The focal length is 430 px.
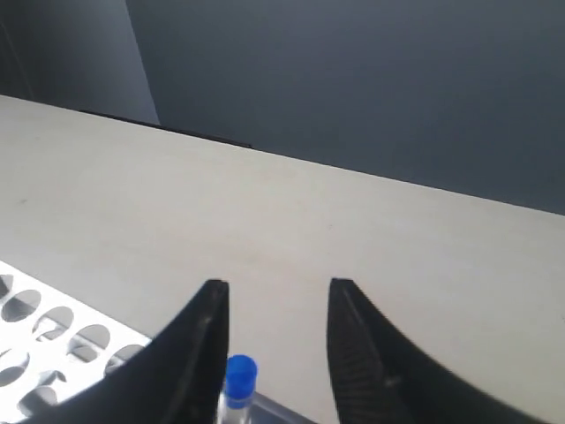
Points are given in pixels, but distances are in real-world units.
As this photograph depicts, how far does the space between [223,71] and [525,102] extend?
0.56 metres

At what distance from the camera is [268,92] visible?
2.846 feet

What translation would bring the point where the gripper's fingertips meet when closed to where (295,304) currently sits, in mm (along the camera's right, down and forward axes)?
(11, 52, 212)

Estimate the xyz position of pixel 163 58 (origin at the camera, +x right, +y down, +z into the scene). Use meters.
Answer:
(-0.268, -0.310, 0.997)

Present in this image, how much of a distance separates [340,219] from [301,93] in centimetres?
45.9

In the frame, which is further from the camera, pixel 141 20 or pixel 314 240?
pixel 141 20

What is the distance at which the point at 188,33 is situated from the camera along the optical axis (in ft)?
2.98

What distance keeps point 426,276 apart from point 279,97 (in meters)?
0.59

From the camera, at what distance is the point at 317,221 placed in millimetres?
416

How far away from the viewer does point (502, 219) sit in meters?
0.40

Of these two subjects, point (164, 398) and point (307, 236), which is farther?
point (307, 236)

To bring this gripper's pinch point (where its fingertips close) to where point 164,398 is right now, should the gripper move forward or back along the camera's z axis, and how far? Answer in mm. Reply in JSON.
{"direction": "back", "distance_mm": 56}

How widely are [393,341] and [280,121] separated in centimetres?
82.7

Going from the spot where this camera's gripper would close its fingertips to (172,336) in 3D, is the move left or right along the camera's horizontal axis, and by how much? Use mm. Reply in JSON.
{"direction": "left", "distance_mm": 21}

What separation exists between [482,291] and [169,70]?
86.7 cm

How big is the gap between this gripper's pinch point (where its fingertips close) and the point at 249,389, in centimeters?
4.6

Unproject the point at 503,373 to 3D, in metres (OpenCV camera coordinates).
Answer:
(0.139, 0.112, 0.275)

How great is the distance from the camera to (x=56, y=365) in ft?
0.66

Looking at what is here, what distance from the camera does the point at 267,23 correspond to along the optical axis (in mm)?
783

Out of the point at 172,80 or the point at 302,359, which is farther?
the point at 172,80

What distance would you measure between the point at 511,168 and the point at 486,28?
210 millimetres

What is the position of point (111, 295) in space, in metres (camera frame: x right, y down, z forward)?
(-0.137, 0.081, 0.354)

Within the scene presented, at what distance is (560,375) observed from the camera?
27.0 centimetres

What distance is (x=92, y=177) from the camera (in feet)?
1.69

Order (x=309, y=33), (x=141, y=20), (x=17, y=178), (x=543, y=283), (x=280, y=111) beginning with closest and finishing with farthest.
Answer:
(x=543, y=283) < (x=17, y=178) < (x=309, y=33) < (x=280, y=111) < (x=141, y=20)

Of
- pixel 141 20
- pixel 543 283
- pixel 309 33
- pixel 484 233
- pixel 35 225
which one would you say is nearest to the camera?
pixel 543 283

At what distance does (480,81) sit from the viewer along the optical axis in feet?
2.05
